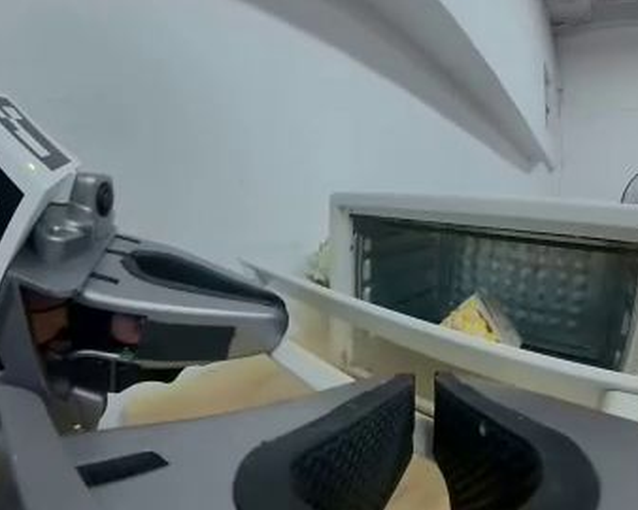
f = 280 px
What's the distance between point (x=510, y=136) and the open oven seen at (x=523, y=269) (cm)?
141.9 centimeters
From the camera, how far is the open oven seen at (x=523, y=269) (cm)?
39.6 centimeters
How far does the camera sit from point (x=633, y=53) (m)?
1.187 meters
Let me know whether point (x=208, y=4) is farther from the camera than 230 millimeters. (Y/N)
Y
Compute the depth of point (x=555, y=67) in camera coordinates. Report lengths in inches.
70.7 inches
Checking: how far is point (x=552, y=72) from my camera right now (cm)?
160.6 centimeters
